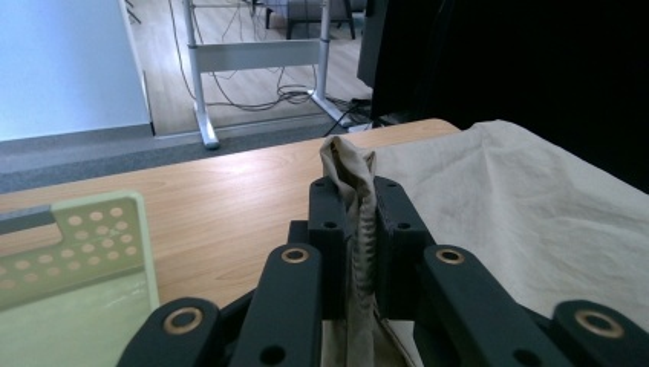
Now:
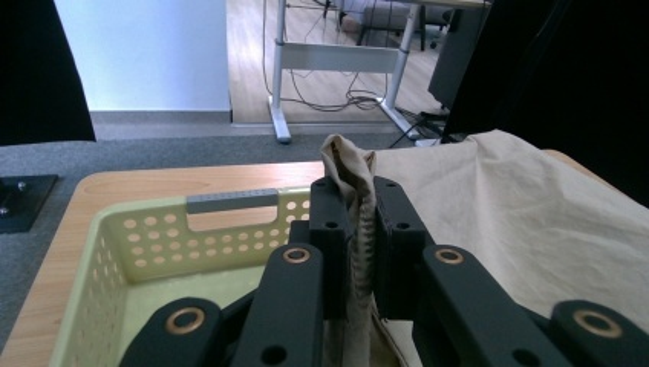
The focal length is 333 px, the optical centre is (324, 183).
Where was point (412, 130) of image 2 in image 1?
[344, 118]
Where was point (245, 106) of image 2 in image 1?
[170, 116]
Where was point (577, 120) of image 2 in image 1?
[487, 87]
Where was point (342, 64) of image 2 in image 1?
[264, 61]
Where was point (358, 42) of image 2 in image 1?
[288, 37]
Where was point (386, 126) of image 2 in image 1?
[318, 117]
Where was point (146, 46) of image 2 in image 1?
[35, 65]
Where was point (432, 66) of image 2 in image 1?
[359, 52]
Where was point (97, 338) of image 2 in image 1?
out of view
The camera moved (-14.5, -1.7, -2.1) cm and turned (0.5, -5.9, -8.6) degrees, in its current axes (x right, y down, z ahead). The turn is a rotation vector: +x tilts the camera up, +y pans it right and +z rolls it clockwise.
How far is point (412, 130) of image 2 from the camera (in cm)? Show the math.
Match in image 1: (344, 118)
Lens distortion: small
Without the rotation = (344, 118) rotated by (-0.5, 5.9, 8.6) degrees = (388, 127)
Parallax in x = 388 − 412 = -24 px
Pixels from centre = 388 − 324 = 64 px
Depth = (focal length × move right − pixels from centre × move ahead) ÷ parallax = (333 × (-14.5) − 64 × (-2.1)) ÷ (-24) = (-4828.5 − (-134.4)) ÷ (-24) = -4694.1 ÷ (-24) = 195.6 cm
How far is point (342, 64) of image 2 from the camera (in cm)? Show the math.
Match in image 1: (264, 61)
Lens distortion: small
Without the rotation = (264, 61) rotated by (-0.5, 5.9, 8.6) degrees = (317, 61)
Parallax in x = 317 − 342 = -25 px
Pixels from centre = 317 − 324 = -7 px
Depth = (focal length × move right − pixels from centre × move ahead) ÷ parallax = (333 × (-14.5) − (-7) × (-2.1)) ÷ (-25) = (-4828.5 − 14.7) ÷ (-25) = -4843.2 ÷ (-25) = 193.7 cm
